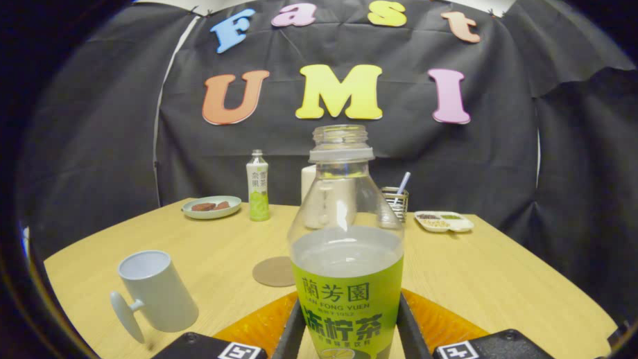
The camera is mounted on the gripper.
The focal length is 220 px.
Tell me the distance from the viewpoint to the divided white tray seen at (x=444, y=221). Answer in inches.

19.2 inches

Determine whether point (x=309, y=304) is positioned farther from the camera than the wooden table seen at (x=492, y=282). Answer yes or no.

No

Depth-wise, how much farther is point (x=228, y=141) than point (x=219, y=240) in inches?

16.0 inches

